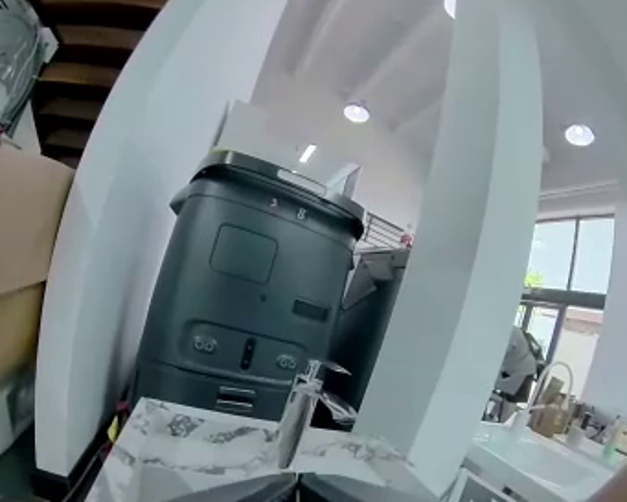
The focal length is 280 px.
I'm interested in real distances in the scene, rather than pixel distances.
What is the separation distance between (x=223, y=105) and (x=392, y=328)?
1.606 metres

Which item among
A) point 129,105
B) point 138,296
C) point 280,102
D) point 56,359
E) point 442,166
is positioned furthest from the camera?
point 280,102

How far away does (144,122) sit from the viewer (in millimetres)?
625

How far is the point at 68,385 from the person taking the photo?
45.1cm

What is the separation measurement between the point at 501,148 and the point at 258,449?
2.691ft

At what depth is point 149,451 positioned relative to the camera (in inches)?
10.08

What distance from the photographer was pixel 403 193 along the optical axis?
228.54 inches

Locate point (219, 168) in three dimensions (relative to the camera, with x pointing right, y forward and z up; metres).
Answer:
(-0.227, 0.691, 0.213)

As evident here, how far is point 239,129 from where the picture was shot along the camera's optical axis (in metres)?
1.837

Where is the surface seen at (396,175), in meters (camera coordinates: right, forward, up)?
(1.653, 5.747, 1.564)

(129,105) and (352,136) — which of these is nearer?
(129,105)

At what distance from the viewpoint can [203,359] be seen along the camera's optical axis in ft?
2.066

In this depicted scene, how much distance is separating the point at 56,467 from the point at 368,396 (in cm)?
88.7

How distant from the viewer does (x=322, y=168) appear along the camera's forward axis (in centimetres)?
570.9

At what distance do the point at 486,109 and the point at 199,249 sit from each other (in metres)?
0.821

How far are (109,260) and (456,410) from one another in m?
0.927

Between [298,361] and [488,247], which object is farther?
[298,361]

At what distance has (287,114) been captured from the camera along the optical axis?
5232mm

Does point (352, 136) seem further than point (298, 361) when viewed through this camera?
Yes

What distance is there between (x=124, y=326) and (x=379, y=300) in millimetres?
942

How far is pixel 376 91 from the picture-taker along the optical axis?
5.293 metres

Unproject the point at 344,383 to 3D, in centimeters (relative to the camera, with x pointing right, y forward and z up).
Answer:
(13.3, 102.4, -52.3)

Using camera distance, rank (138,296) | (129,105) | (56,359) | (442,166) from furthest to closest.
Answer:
(138,296), (442,166), (129,105), (56,359)
